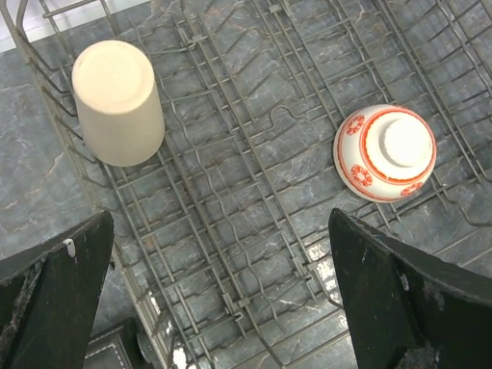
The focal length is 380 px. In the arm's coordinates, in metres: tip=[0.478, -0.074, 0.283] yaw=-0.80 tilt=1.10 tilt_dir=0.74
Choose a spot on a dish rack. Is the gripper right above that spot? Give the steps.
Dish rack: at (222, 253)
Where the gripper would land: (208, 243)
Error right in the image ≈ 0.014 m
Error up in the image ≈ -0.011 m
Image right, in the arm's axes = (cos(yaw), sin(yaw)) = (cos(-0.80), sin(-0.80)) = (0.697, -0.717)
Image up, in the arm's axes = (-sin(yaw), cos(yaw)) = (0.717, 0.697)
Move = error right × image right + error up × image up = 0.014 × (0.697, -0.717) + (-0.011) × (0.717, 0.697) = (0.002, -0.018) m
Target = tip + move = (0.478, -0.074) + (0.002, -0.018) = (0.480, -0.092) m
Distance to move = √(0.002² + (-0.018)²) = 0.018 m
Lined up (within 0.02 m)? 0.018 < 0.02, so yes
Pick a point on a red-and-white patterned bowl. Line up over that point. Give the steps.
Red-and-white patterned bowl: at (385, 144)
Where the gripper would land: (208, 243)
Error right in the image ≈ 0.175 m
Error up in the image ≈ 0.094 m
Image right, in the arm's axes = (cos(yaw), sin(yaw)) = (cos(-0.80), sin(-0.80)) = (0.697, -0.717)
Image up, in the arm's axes = (-sin(yaw), cos(yaw)) = (0.717, 0.697)
Move = error right × image right + error up × image up = 0.175 × (0.697, -0.717) + 0.094 × (0.717, 0.697) = (0.189, -0.060) m
Target = tip + move = (0.478, -0.074) + (0.189, -0.060) = (0.667, -0.134) m
Distance to move = √(0.189² + (-0.060)²) = 0.198 m
Lined up before the move (within 0.02 m)? 0.198 ≥ 0.02, so no
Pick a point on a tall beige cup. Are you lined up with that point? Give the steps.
Tall beige cup: at (114, 80)
Where the gripper would land: (208, 243)
Error right in the image ≈ -0.075 m
Error up in the image ≈ 0.115 m
Image right, in the arm's axes = (cos(yaw), sin(yaw)) = (cos(-0.80), sin(-0.80)) = (0.697, -0.717)
Image up, in the arm's axes = (-sin(yaw), cos(yaw)) = (0.717, 0.697)
Move = error right × image right + error up × image up = -0.075 × (0.697, -0.717) + 0.115 × (0.717, 0.697) = (0.030, 0.134) m
Target = tip + move = (0.478, -0.074) + (0.030, 0.134) = (0.508, 0.060) m
Distance to move = √(0.030² + 0.134²) = 0.137 m
Lined up (within 0.02 m)? 0.137 ≥ 0.02, so no
